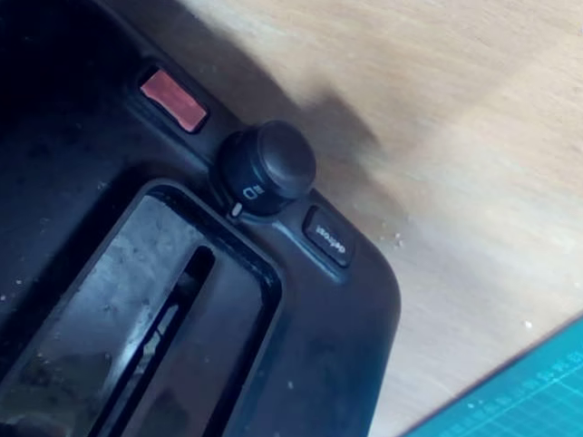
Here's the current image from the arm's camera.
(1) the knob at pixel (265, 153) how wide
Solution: 3.9 cm
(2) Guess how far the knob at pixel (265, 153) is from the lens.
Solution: 27.3 cm
